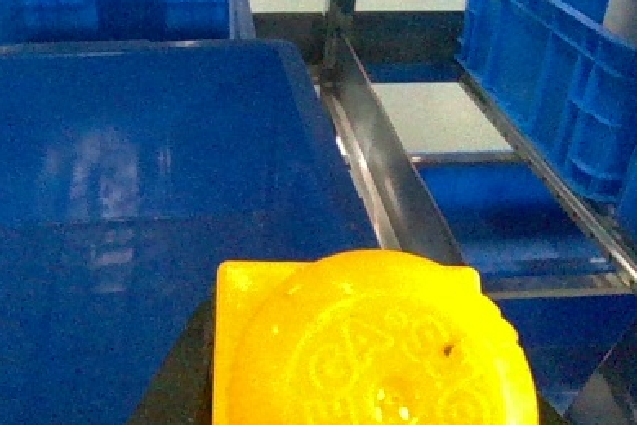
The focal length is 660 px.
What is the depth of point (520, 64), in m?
0.812
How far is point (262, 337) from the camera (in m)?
0.069
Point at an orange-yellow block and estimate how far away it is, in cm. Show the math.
Pixel: (376, 402)
Edges: (214, 403), (538, 403)
Size in the image = 538 − 214 = 324 px
Real size ≈ 3.3 cm
Distance from the camera = focal length × real size / size in the image = 660 × 3.3 / 324 = 6.7 cm
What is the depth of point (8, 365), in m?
0.474
